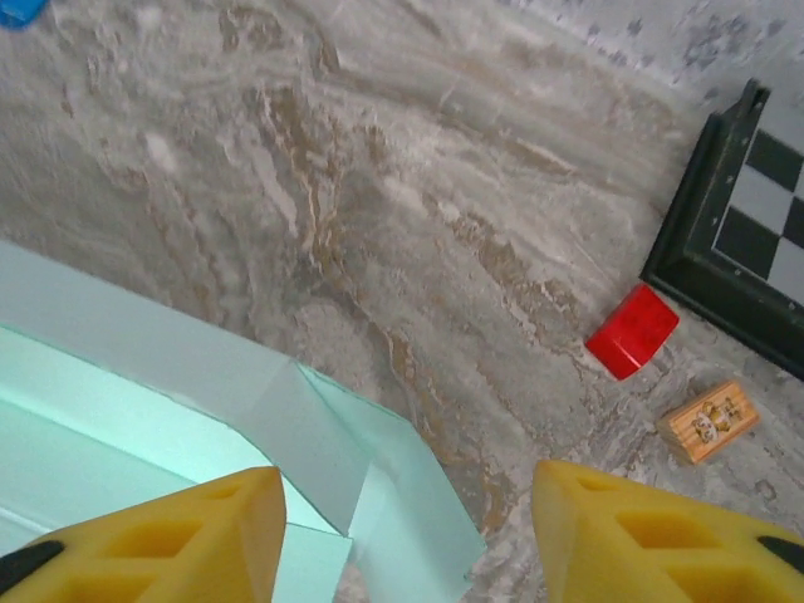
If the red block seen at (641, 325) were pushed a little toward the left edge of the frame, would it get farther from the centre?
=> no
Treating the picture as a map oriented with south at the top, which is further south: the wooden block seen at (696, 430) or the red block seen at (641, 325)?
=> the red block
